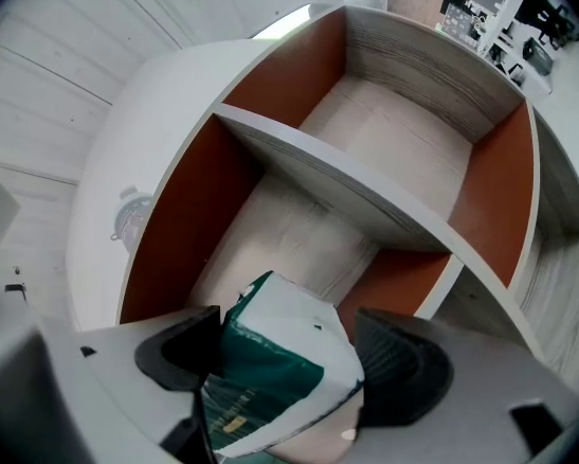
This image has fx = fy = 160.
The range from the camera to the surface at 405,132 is 18.8 cm.
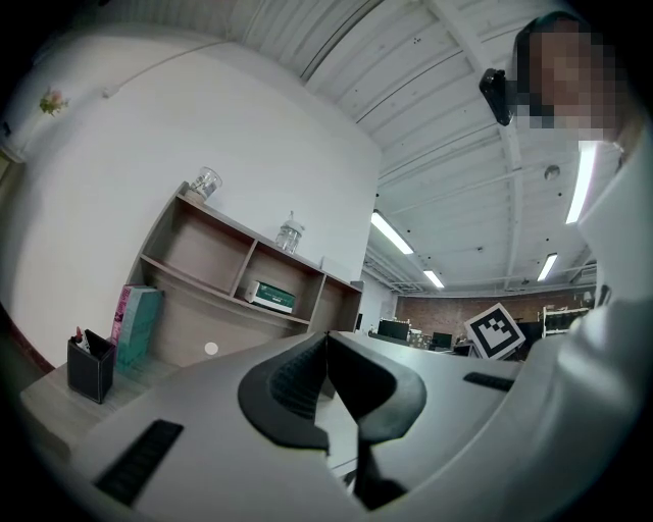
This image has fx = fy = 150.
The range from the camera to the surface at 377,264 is 414.5 cm.
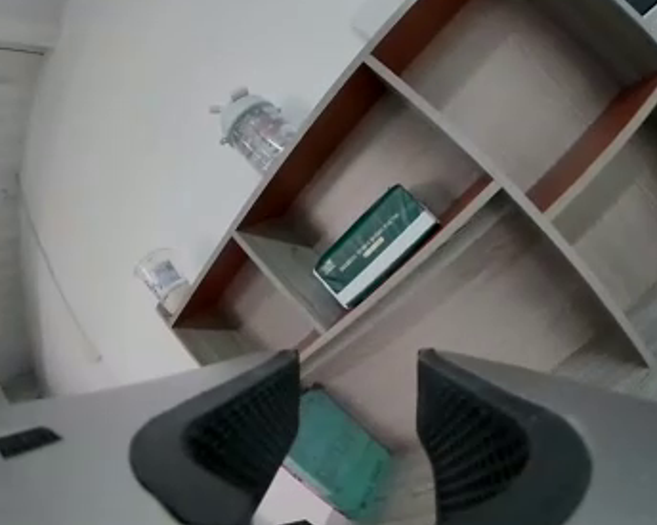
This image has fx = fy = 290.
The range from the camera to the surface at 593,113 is 27.4 cm.
